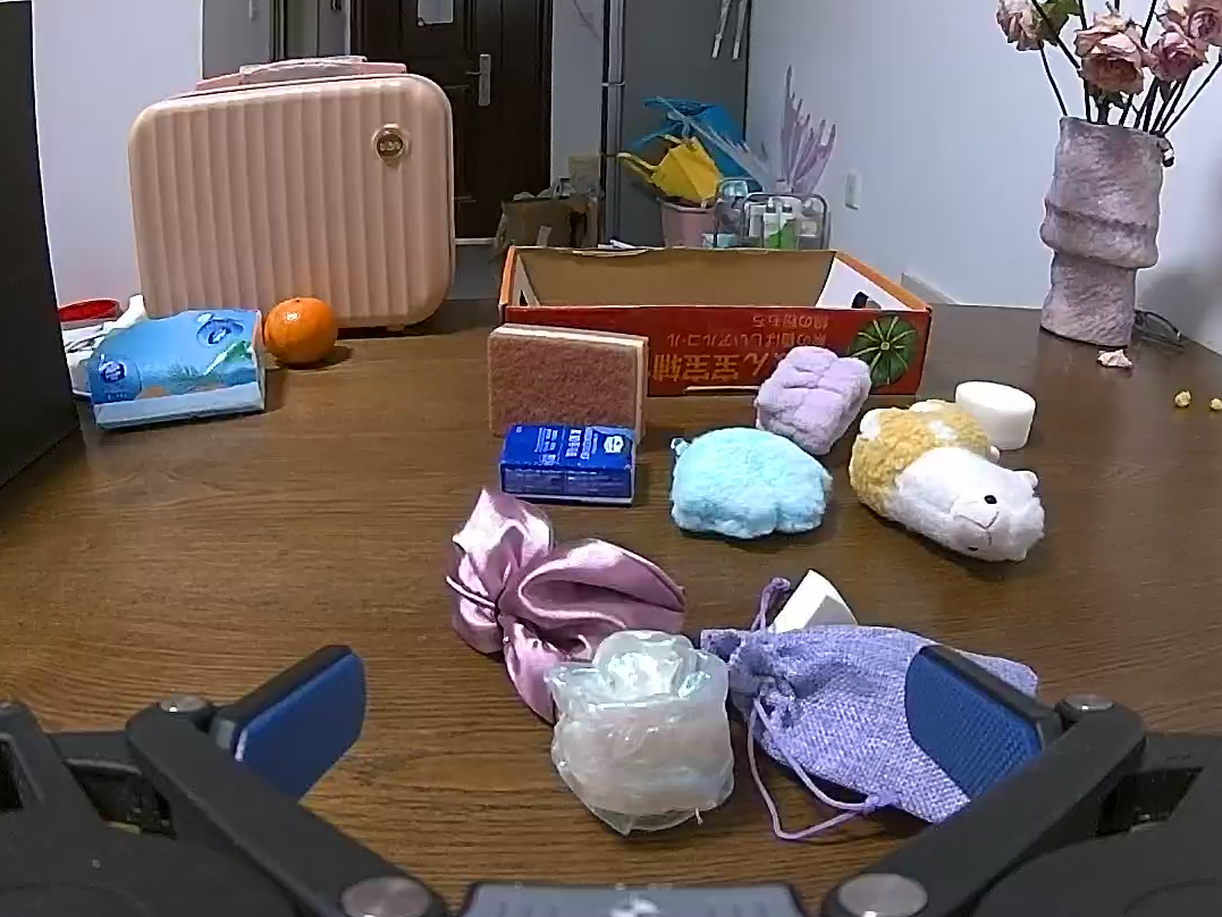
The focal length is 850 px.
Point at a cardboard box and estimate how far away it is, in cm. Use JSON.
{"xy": [714, 312], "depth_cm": 60.2}
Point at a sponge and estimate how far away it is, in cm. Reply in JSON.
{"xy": [550, 375], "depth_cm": 52.8}
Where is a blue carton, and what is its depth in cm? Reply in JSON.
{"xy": [550, 461], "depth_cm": 46.7}
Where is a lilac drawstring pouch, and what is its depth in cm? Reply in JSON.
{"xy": [822, 697], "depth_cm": 29.5}
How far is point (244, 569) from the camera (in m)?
0.40
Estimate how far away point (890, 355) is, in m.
0.63
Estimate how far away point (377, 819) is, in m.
0.26
